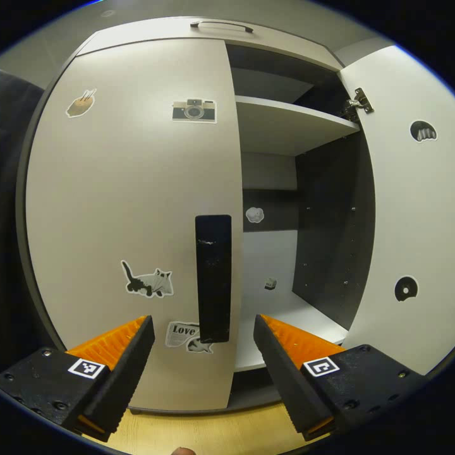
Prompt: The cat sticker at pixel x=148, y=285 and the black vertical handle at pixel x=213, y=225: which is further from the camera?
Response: The cat sticker

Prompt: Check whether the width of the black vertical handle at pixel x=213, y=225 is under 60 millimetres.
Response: Yes

